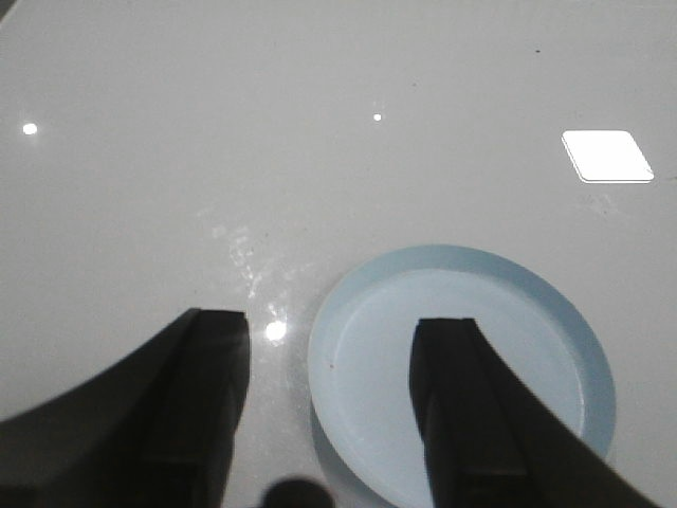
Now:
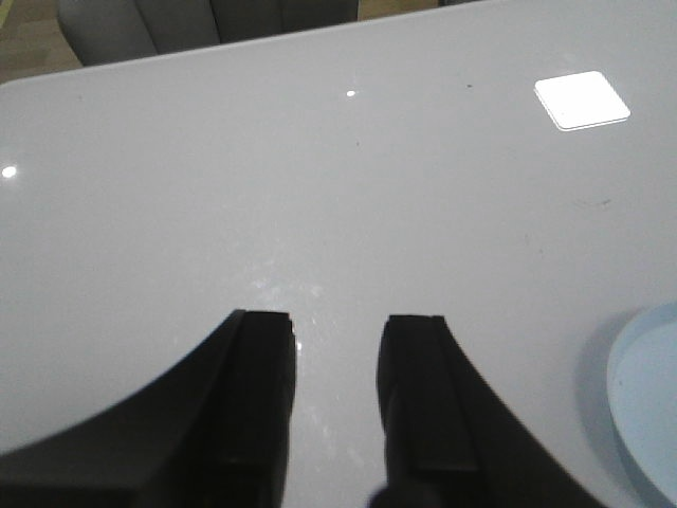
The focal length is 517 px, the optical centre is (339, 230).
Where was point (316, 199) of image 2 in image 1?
[362, 126]
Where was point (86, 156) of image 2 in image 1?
[124, 50]
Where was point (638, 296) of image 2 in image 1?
out of view
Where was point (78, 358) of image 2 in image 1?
[81, 231]
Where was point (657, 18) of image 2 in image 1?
out of view
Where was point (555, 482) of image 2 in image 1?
on the gripper
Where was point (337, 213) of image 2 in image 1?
[383, 142]
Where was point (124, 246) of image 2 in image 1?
[149, 136]
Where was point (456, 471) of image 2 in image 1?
on the gripper
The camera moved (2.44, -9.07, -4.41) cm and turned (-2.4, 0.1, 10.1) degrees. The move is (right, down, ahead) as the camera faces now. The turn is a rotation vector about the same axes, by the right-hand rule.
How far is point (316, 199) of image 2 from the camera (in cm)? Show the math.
In image 1: (362, 126)
Lens distortion: small
Without the rotation = (362, 126) rotated by (2.4, -0.1, -10.1) degrees = (341, 101)
Parallax in y = 101 − 199 = -98 px
Pixels from centre = 101 − 230 = -129 px
Depth = (focal length × move down − pixels from centre × move ahead) ÷ parallax = (517 × (-9.07) − (-129) × (-4.41)) ÷ (-98) = (-4689.19 − 568.89) ÷ (-98) = -5258.08 ÷ (-98) = 53.7 cm
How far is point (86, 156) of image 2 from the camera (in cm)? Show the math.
In image 1: (124, 50)
Lens distortion: small
Without the rotation = (124, 50) rotated by (2.4, -0.1, -10.1) degrees = (89, 67)
Parallax in y = 67 − 156 = -89 px
Pixels from centre = 67 − 230 = -163 px
Depth = (focal length × move down − pixels from centre × move ahead) ÷ parallax = (517 × (-9.07) − (-163) × (-4.41)) ÷ (-89) = (-4689.19 − 718.83) ÷ (-89) = -5408.02 ÷ (-89) = 60.8 cm
